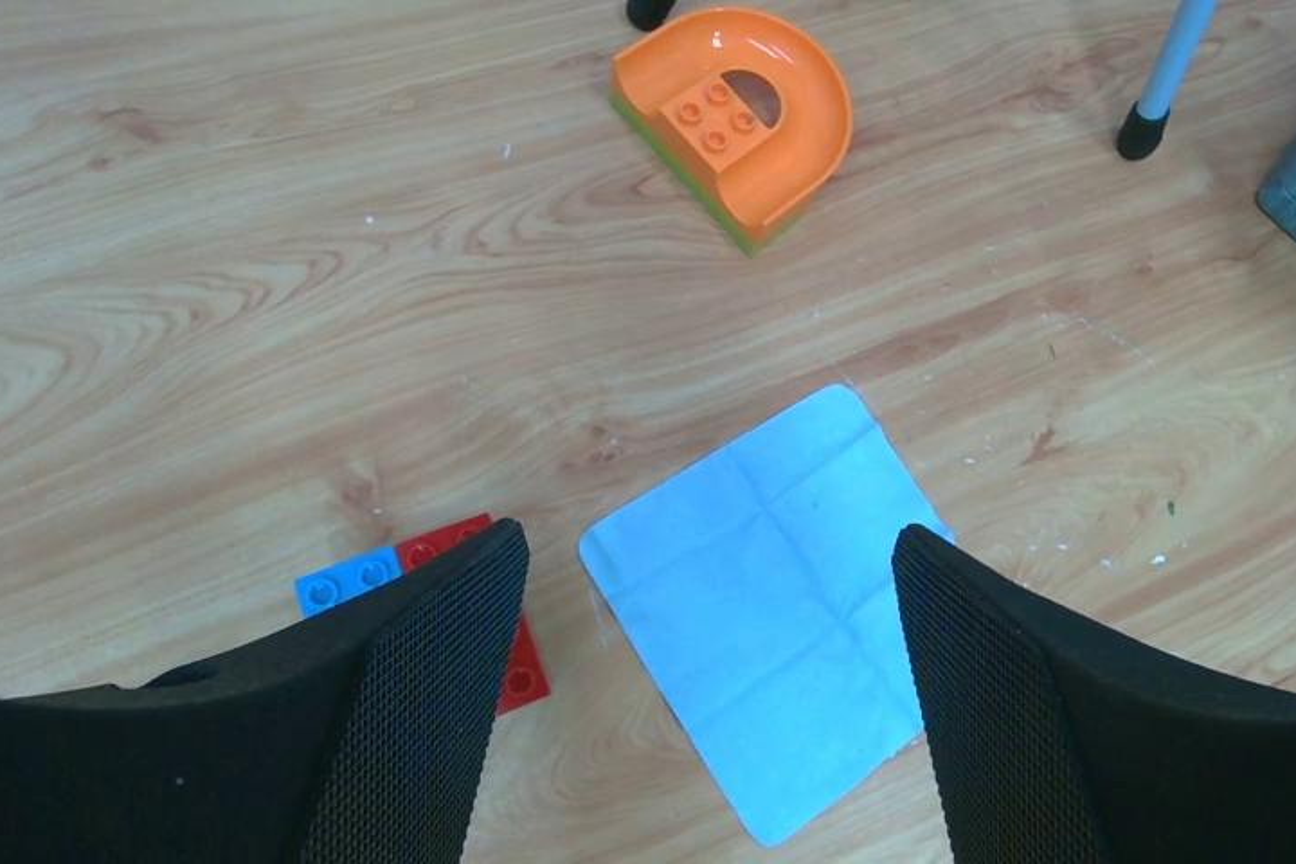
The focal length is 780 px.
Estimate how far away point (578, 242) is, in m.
0.33
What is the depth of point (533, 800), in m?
0.28
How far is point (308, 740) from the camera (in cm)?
7.1
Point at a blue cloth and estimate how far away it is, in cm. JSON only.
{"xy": [740, 562], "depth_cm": 30.9}
